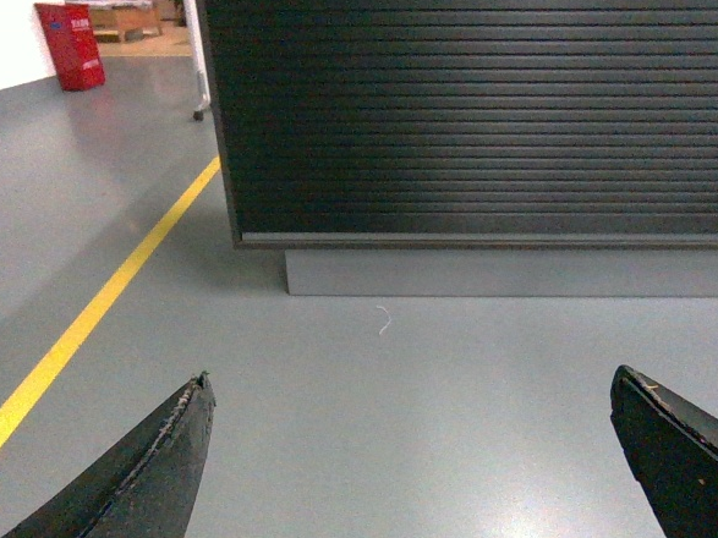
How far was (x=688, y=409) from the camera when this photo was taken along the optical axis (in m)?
0.081

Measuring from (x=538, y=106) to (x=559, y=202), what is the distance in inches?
7.49

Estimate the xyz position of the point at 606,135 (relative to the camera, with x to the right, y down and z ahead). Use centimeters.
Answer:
(44.6, -24.3, 86.9)

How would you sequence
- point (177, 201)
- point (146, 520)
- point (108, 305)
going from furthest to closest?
1. point (177, 201)
2. point (108, 305)
3. point (146, 520)

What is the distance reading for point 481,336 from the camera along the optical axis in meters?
0.984

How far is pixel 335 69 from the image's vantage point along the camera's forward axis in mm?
828

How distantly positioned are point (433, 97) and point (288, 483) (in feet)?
2.202

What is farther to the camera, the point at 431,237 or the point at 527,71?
the point at 431,237

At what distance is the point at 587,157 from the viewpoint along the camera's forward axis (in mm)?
889

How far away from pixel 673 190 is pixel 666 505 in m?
1.013

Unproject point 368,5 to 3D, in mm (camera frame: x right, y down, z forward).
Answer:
(16, -424, 780)

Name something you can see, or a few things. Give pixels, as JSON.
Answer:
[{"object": "red box", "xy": [71, 43]}]

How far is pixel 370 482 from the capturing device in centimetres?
70.1

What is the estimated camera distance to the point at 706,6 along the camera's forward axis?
0.767 m

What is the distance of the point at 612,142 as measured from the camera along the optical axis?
2.872ft

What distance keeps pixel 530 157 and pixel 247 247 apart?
1.888 feet

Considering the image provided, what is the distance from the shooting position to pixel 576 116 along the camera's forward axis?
855mm

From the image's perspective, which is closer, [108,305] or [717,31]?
[717,31]
